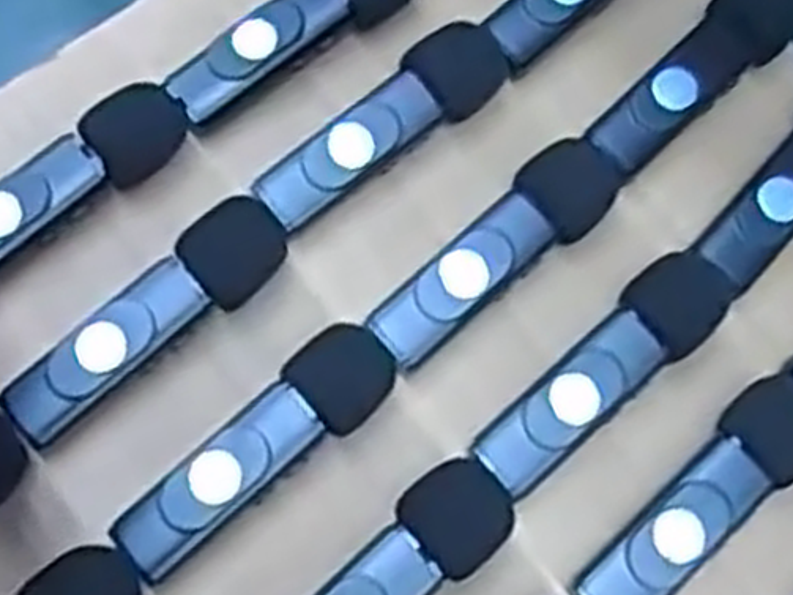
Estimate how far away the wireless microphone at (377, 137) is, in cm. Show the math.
Opposite edges: (277, 219), (493, 37)
Physical span parallel to the image plane ≈ 6.3 cm
Span in pixels = sqrt((493 - 277)^2 + (219 - 37)^2) = 282 px
Focal length ≈ 1240 px
Distance = focal length * physical span / span in pixels = 1240 * 6.3 / 282 = 27.7 cm
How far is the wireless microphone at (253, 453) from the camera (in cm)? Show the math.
Opposite edges: (137, 566), (381, 341)
Physical span parallel to the image plane ≈ 6.7 cm
Span in pixels = sqrt((381 - 137)^2 + (566 - 341)^2) = 332 px
Distance = focal length * physical span / span in pixels = 1240 * 6.7 / 332 = 25.0 cm
